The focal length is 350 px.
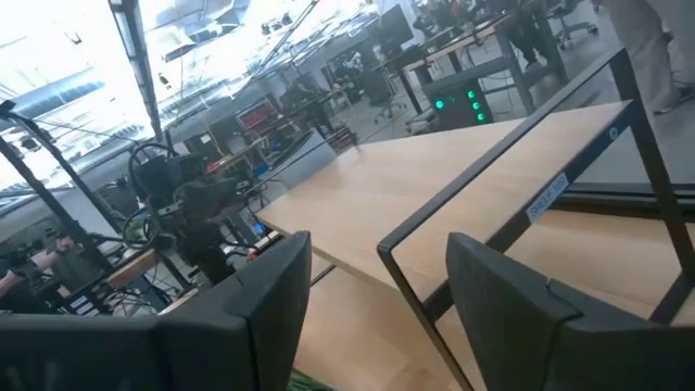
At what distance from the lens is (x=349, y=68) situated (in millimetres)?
3852

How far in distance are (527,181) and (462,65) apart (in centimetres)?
359.5

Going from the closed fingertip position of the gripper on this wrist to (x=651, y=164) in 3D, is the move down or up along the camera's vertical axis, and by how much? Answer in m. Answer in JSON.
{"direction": "up", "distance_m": 0.038}

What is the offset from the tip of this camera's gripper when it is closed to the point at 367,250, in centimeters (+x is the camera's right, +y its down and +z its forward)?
(0.4, 2.0, 12.3)

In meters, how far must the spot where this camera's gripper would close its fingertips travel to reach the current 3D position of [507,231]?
0.100

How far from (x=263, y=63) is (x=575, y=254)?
389.0 centimetres

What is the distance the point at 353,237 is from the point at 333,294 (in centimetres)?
25.9

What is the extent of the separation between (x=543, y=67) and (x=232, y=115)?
312.1 centimetres

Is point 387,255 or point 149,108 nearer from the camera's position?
point 387,255

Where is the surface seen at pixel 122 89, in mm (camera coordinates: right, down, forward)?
(-2177, -1008, 3372)

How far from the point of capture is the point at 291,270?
0.080 m

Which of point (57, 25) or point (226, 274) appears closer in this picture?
point (226, 274)

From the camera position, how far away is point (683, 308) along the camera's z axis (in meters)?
0.244

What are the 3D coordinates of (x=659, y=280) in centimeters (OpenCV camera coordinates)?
(24.5, 6.9, 26.8)

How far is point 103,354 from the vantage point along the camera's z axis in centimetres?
3.3

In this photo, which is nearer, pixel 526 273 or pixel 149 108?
pixel 526 273

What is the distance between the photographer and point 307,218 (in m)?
0.367

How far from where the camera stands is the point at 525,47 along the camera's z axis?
3100 millimetres

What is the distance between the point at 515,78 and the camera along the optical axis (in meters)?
3.215

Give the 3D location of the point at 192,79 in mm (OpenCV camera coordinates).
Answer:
(-1597, -1185, 3635)

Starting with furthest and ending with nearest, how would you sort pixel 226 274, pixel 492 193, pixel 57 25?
pixel 57 25 → pixel 226 274 → pixel 492 193

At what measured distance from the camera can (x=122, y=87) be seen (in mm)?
3370

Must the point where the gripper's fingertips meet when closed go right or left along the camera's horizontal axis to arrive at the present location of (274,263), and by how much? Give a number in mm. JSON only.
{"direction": "left", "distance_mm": 27}

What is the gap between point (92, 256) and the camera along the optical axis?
181.0 centimetres

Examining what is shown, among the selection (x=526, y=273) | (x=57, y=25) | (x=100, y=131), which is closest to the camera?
(x=526, y=273)

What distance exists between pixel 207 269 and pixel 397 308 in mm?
462

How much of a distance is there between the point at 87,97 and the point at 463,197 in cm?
408.3
